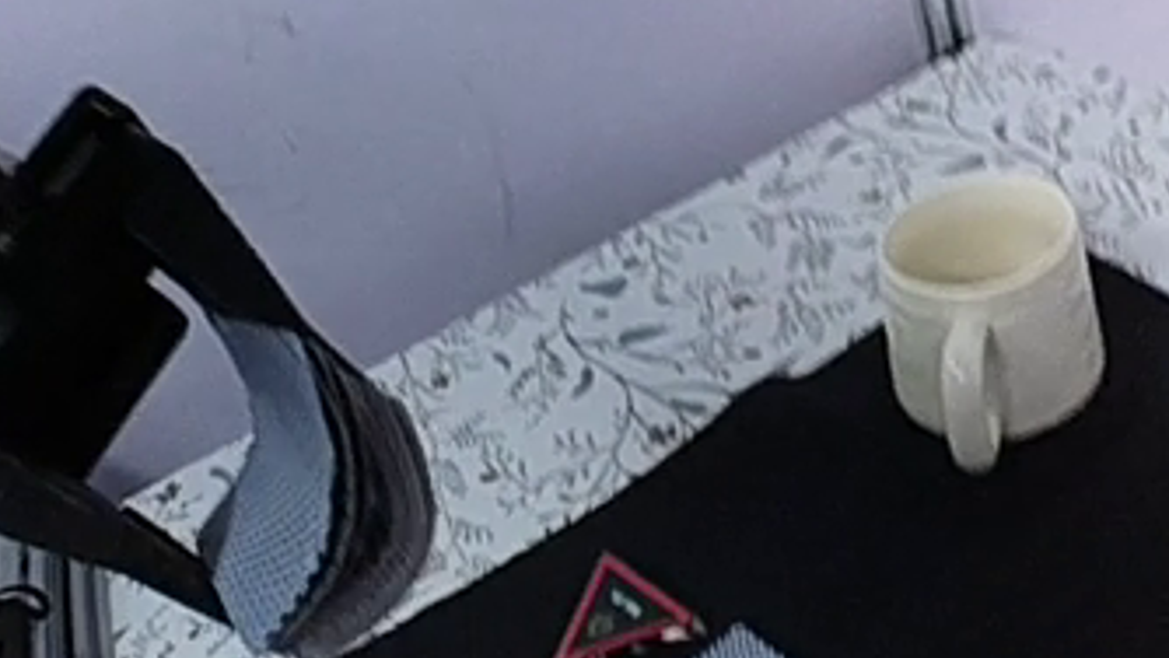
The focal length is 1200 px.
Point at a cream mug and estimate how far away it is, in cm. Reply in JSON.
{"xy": [999, 362], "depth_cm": 48.3}
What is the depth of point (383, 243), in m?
0.77
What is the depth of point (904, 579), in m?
0.46
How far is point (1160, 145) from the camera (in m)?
0.66
